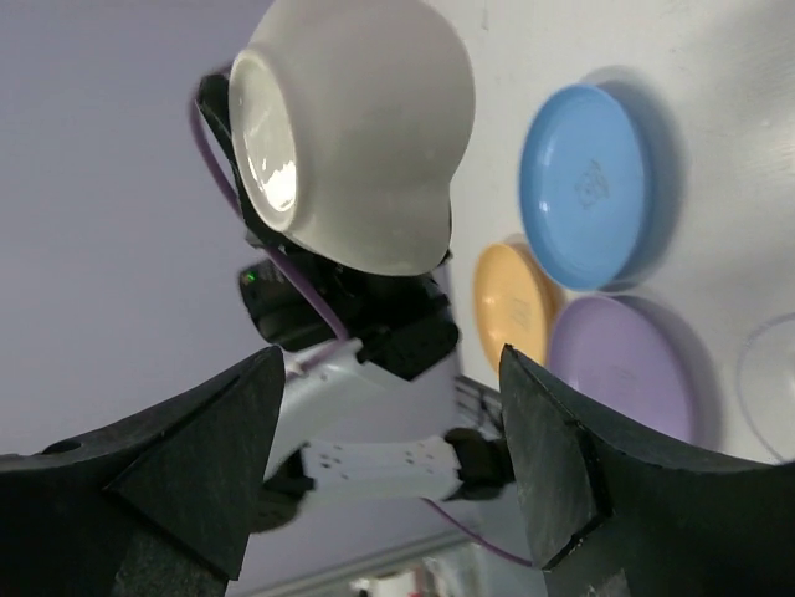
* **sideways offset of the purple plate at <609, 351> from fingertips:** right 20.9cm
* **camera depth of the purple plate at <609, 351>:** 49.3cm
